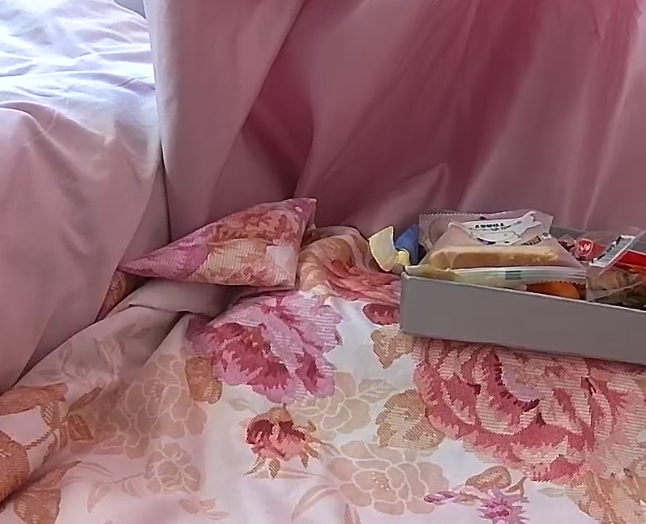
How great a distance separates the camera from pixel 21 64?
53.0 cm

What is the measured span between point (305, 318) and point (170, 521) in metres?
0.166

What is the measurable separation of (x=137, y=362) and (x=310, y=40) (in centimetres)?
29.7

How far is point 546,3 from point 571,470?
0.537 meters

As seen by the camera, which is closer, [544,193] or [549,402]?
[549,402]

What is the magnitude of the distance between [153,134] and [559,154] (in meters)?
0.383

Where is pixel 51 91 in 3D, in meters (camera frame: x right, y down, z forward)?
(-0.205, -0.136, 0.414)

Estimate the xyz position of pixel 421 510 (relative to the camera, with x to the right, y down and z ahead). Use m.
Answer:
(0.043, 0.111, 0.254)

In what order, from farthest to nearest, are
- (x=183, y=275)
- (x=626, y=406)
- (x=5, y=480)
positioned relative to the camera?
(x=183, y=275) > (x=626, y=406) > (x=5, y=480)

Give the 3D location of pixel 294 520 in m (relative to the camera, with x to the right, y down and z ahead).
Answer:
(-0.014, 0.107, 0.239)

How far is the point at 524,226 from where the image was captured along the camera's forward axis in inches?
15.35

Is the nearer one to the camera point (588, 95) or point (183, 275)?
point (183, 275)

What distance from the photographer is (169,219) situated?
419mm

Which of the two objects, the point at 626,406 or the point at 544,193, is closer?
the point at 626,406

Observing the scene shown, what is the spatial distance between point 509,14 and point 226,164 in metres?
0.387

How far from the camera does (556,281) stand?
0.329 metres

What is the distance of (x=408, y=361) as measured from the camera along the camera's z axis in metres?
0.345

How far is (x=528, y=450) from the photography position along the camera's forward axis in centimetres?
29.8

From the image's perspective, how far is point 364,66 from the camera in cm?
49.3

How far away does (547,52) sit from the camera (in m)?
0.597

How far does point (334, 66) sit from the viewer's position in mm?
488

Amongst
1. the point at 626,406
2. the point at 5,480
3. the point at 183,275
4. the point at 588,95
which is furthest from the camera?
the point at 588,95

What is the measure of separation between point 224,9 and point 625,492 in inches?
16.51
